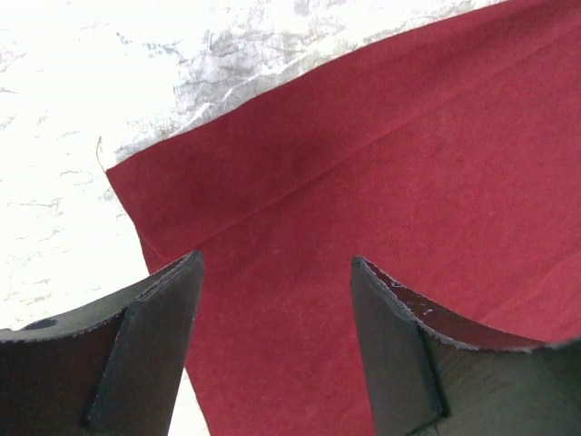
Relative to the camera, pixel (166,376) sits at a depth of 10.9 cm.
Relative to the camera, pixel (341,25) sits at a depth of 19.6 cm.
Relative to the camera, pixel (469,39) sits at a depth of 20.2 cm.
